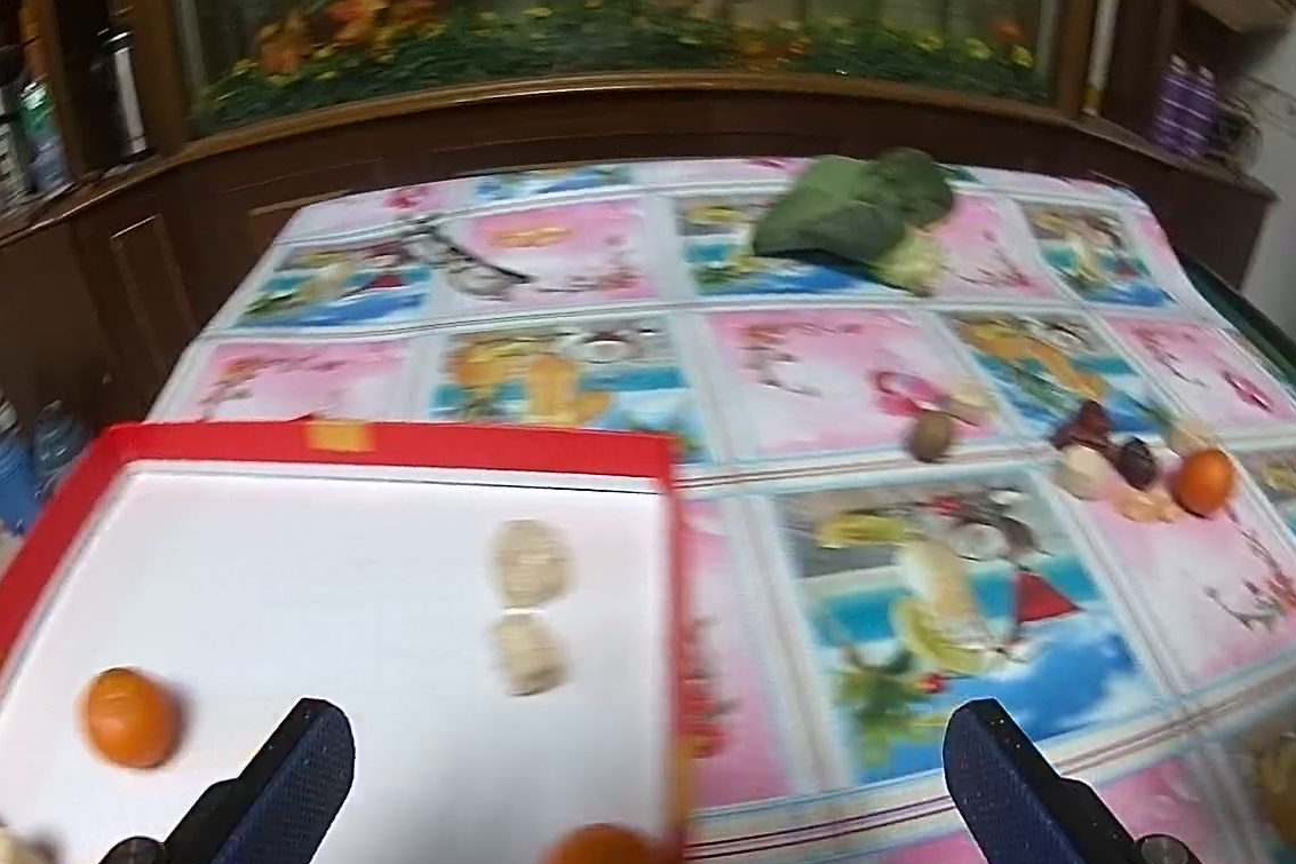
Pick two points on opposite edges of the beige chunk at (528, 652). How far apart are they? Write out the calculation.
Actual size ≈ 2.4 cm
Edges: (515, 612), (541, 692)
Apparent size = sqrt((541 - 515)^2 + (692 - 612)^2) = 84 px
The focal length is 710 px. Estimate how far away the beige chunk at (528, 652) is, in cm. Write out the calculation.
Depth = focal length * actual size / apparent size = 710 * 2.4 / 84 = 20.3 cm
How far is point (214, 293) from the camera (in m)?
1.16
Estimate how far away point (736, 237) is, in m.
0.44
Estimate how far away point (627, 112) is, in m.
1.05
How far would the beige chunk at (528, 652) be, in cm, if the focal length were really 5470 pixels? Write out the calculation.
Depth = focal length * actual size / apparent size = 5470 * 2.4 / 84 = 156.3 cm
